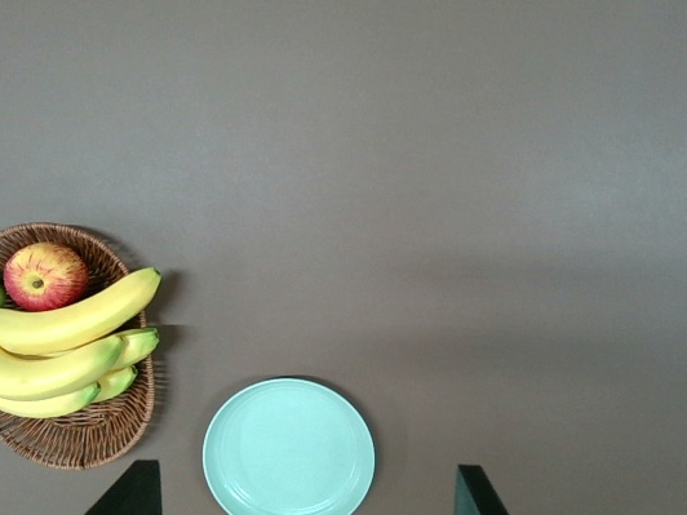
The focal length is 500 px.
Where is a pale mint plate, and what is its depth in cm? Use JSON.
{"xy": [289, 447], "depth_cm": 59.6}
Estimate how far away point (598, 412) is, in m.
0.59
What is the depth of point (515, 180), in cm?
54.6
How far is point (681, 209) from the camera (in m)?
0.55
